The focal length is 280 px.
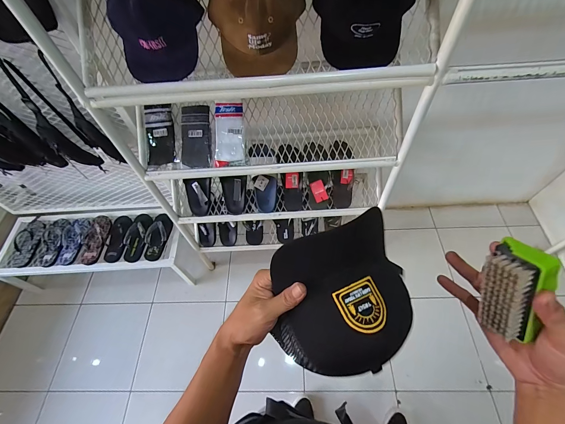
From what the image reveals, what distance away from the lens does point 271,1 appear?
0.554 meters

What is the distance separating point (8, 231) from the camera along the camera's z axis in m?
1.423

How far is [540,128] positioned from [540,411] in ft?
4.347

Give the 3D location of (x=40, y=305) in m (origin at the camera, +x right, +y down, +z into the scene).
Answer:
(-1.311, 0.503, 1.512)

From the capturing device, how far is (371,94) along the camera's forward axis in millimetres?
868

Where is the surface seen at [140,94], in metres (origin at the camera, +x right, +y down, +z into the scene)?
(-0.353, -0.292, 0.696)

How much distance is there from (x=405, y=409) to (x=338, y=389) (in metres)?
0.292

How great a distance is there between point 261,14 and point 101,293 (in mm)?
1661

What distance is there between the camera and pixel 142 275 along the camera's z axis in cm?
163.5

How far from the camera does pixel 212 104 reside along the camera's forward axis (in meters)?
0.884

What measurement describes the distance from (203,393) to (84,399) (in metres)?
1.417

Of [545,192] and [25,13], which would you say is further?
[545,192]

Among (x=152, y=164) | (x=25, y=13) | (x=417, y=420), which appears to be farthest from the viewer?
(x=417, y=420)

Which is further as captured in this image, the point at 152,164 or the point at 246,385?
the point at 246,385

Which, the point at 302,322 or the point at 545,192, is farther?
the point at 545,192

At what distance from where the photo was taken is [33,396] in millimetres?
1397

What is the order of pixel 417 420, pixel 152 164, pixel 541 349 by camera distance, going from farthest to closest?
pixel 417 420
pixel 152 164
pixel 541 349

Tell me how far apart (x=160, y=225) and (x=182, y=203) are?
0.249 meters

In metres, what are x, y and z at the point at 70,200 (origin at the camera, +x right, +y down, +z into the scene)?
(-1.095, -0.059, 1.443)

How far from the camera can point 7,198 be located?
56.82 inches

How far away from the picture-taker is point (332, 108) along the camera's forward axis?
2.888ft

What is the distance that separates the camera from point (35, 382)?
1.408 m

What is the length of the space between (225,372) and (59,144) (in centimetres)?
111.0
